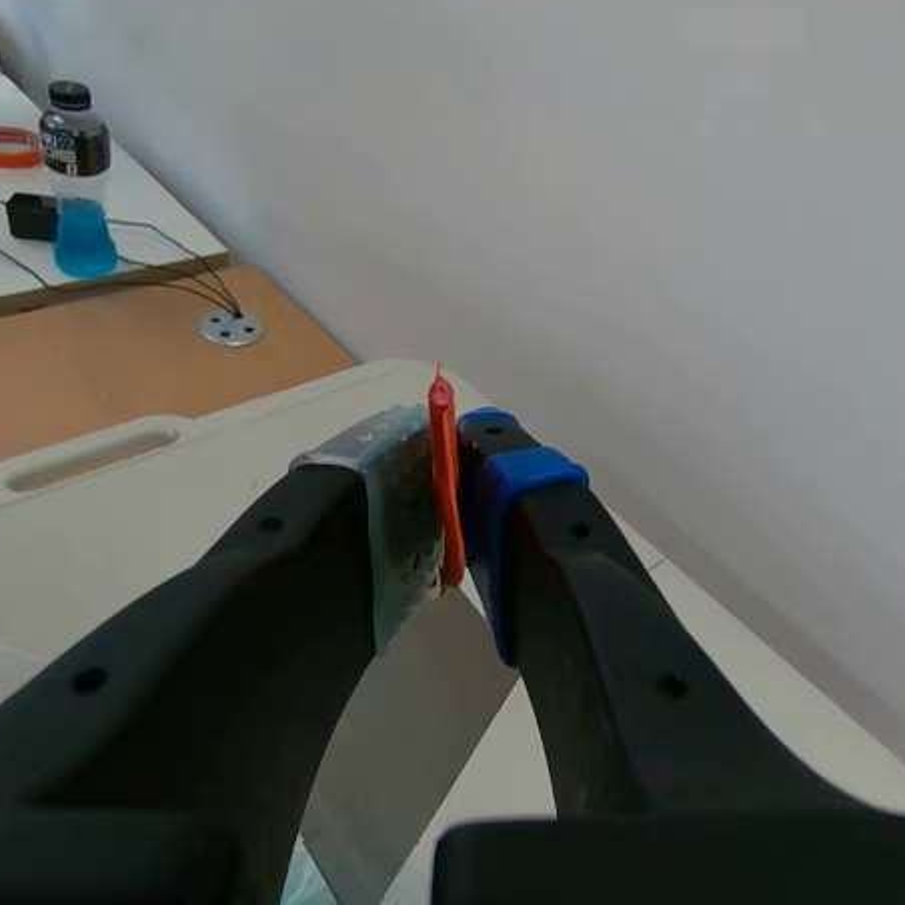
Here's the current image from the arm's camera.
Prompt: If a curtain were drawn across the photo starting from the left edge, would the metal plate near (235,333) be hidden before the centre is?
Response: Yes

Prompt: If the image were rotated a full 360 degrees, which side would the blue liquid be on, right or left?
Response: Left

